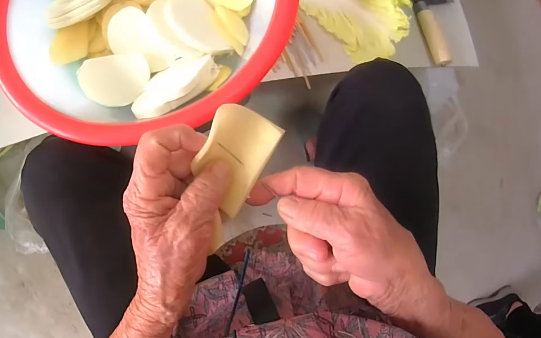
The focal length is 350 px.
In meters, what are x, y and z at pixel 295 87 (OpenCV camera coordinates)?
(0.060, -0.183, 0.772)

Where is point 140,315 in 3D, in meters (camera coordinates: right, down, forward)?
(-0.093, 0.107, 0.226)

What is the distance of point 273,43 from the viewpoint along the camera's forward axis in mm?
344

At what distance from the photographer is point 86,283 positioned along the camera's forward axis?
0.31 metres

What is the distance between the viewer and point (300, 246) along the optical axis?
239 millimetres

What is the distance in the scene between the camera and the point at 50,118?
0.31 metres

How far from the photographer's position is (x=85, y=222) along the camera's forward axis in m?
0.30

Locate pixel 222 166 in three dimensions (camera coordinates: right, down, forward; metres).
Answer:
(-0.033, -0.002, 0.240)

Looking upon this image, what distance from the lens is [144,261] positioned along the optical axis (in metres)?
0.21

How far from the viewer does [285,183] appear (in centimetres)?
24.6

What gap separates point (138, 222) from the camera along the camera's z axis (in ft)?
0.68

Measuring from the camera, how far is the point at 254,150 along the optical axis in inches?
9.51
